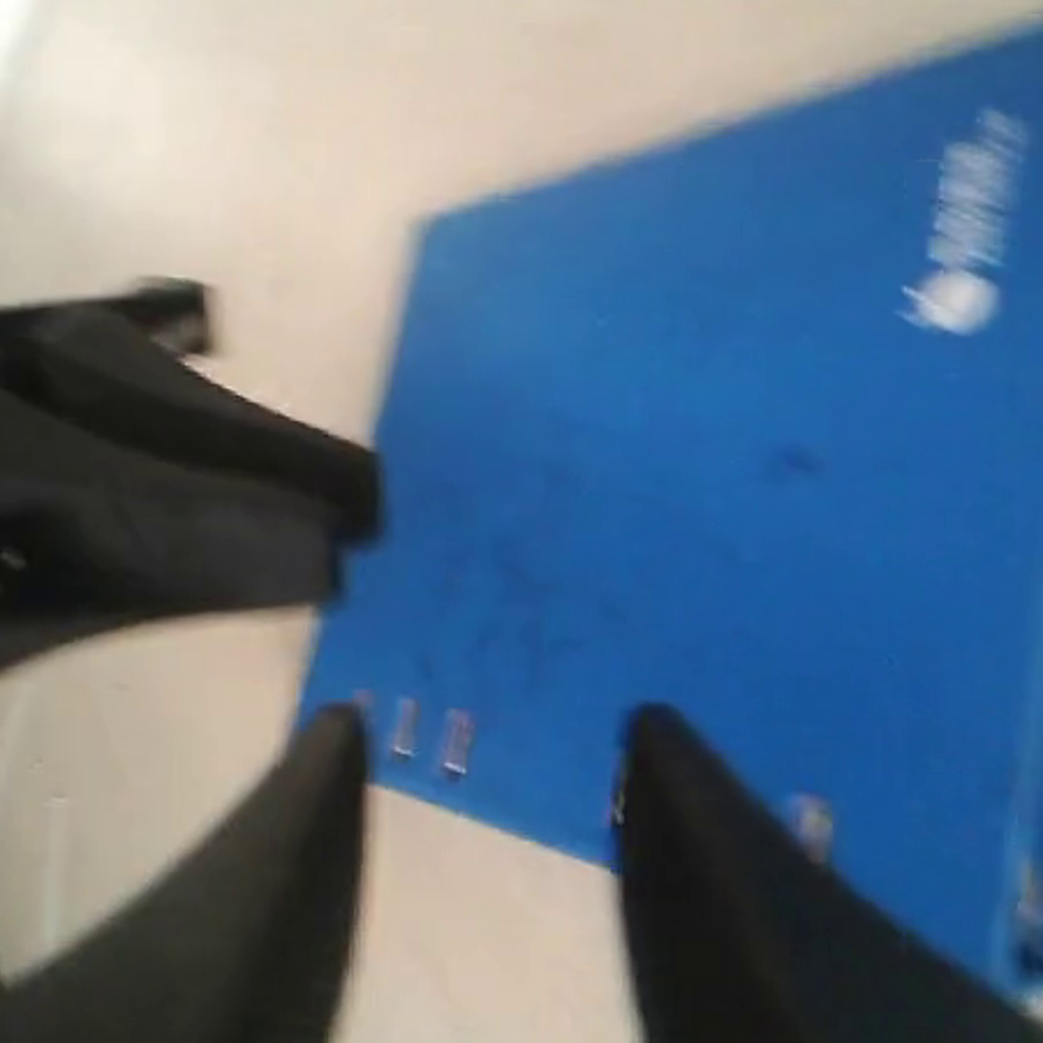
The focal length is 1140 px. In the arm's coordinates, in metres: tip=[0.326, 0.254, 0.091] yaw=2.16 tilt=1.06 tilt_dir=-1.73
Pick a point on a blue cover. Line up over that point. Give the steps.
Blue cover: pixel (755, 415)
Going straight down, the gripper lands at: (932, 801)
Gap right in the picture ≈ -0.030 m
Gap up in the picture ≈ 0.069 m
Picture right, in the arm's axes = (cos(yaw), sin(yaw)) = (cos(2.16), sin(2.16)) = (-0.556, 0.831)
Picture up, in the arm's axes = (-sin(yaw), cos(yaw)) = (-0.831, -0.556)
Move = gap right × picture right + gap up × picture up = -0.030 × (-0.556, 0.831) + 0.069 × (-0.831, -0.556) = (-0.041, -0.063) m
Target = tip + move = (0.326, 0.254) + (-0.041, -0.063) = (0.285, 0.191) m
Length of the move = √((-0.041)² + (-0.063)²) = 0.075 m
Lined up before the move (within 0.02 m)? 0.075 ≥ 0.02, so no
